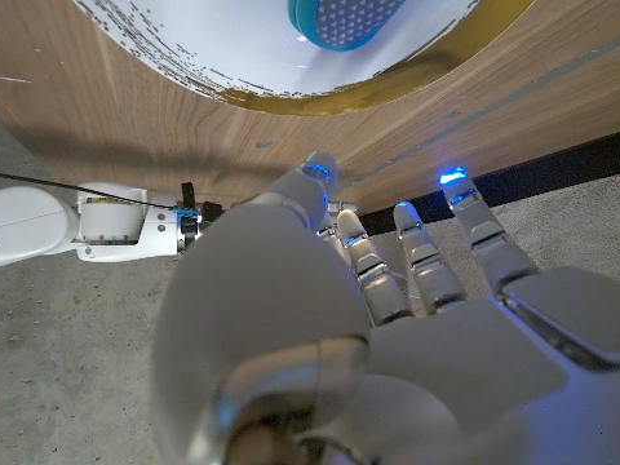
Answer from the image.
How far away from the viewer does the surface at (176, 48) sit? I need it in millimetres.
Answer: About 209 millimeters.
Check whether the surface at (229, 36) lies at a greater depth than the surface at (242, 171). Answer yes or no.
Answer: No.
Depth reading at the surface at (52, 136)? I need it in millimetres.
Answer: About 339 millimeters.
